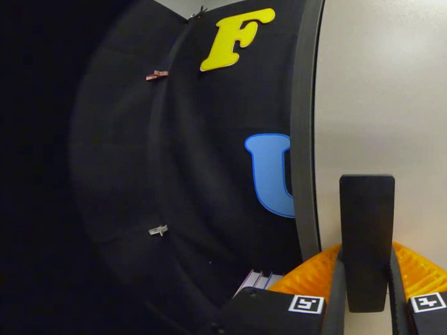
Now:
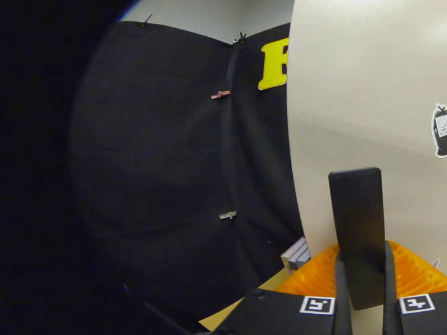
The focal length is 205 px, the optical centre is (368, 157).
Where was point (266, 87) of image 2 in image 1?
[210, 68]
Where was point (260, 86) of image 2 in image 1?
[203, 66]
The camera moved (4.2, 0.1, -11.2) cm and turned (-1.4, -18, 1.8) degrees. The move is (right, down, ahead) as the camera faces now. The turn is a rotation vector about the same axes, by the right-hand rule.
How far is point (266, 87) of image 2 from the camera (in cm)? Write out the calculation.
Match in image 1: (210, 68)
Lens distortion: too large to triangulate
Depth by eye ≈ 68.2 cm
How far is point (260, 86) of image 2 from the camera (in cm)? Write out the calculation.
Match in image 1: (203, 66)
Lens distortion: too large to triangulate
Depth by eye ≈ 68.2 cm
